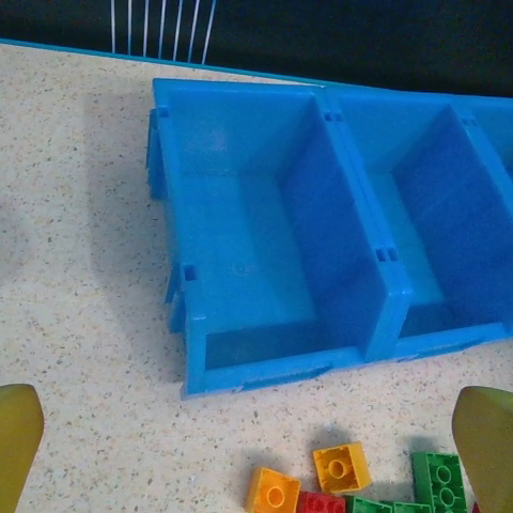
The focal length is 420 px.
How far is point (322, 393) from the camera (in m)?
0.363
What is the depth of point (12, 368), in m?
0.314
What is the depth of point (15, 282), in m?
0.343
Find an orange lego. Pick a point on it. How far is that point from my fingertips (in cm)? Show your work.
Where the fingertips would meet: pixel (245, 408), depth ≈ 9.3 cm
Orange lego: pixel (341, 466), depth ≈ 32.7 cm
Forward = object depth - fingertip depth = 32.7 - 9.3 = 23.4 cm
Right of the fingertips ≈ 7.9 cm
Down from the fingertips ≈ 13.2 cm
Distance = √(forward² + right² + down²) = √(23.4² + 7.9² + 13.2²) = 28.0 cm
